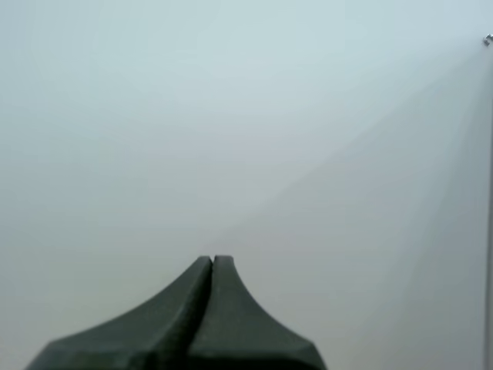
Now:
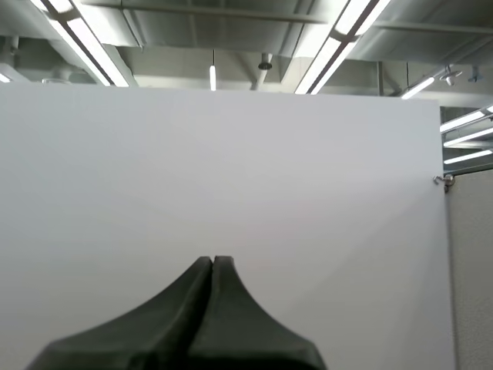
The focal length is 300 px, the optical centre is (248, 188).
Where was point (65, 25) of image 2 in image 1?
out of view
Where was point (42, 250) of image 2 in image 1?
[72, 105]
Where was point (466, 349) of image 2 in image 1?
out of view
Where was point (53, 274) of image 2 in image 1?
[83, 128]
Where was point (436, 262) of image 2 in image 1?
[474, 135]
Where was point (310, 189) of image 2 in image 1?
[341, 52]
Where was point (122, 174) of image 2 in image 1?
[147, 30]
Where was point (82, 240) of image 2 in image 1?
[109, 96]
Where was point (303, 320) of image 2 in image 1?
[329, 185]
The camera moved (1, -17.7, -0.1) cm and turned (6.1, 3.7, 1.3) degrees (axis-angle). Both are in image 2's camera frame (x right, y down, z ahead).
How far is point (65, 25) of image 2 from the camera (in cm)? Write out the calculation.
Same point in image 1: out of view, so can't triangulate
Depth by eye ≈ 205.3 cm
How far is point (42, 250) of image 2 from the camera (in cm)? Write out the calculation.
Same point in image 1: (72, 105)
Lens distortion: small
With the camera's turn undone = (72, 105) rotated by (-6.1, -3.7, -1.3) degrees = (48, 140)
Shift in y = 140 − 250 = -110 px
Pixels from centre = 140 − 188 = -48 px
Depth = (focal length × move down − pixels from centre × move ahead) ÷ shift = (300 × (-17.7) − (-48) × (-0.1)) ÷ (-110) = (-5310 − 4.8) ÷ (-110) = -5314.8 ÷ (-110) = 48.3 cm
